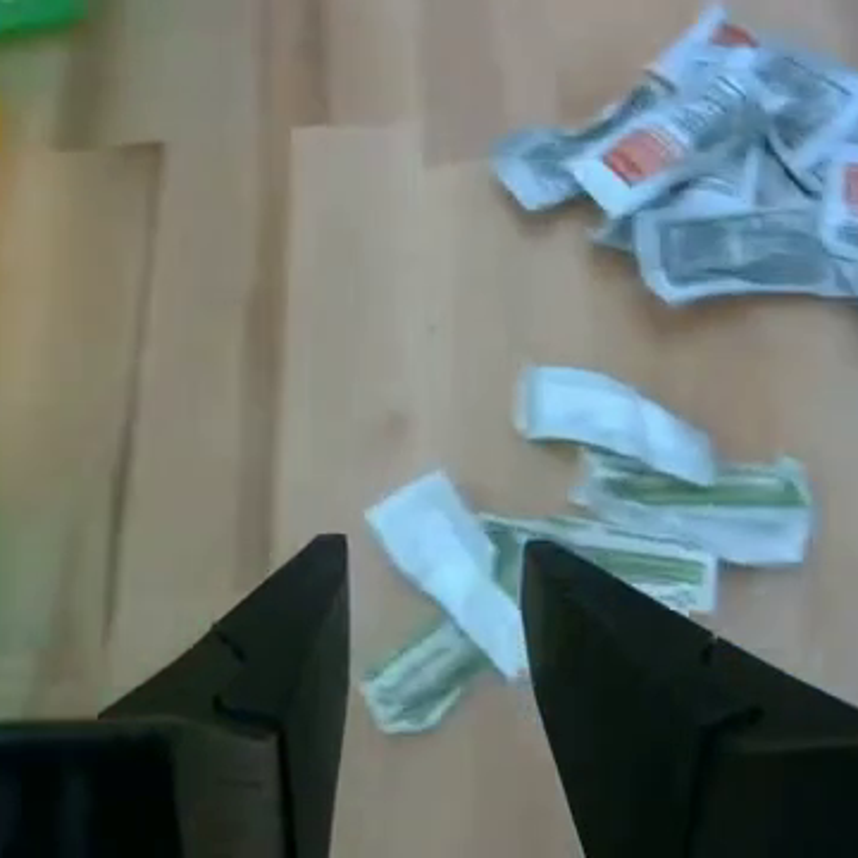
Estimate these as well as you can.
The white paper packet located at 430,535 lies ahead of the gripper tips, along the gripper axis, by 3.3 inches.
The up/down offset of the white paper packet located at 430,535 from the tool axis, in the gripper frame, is 1.5 inches down.
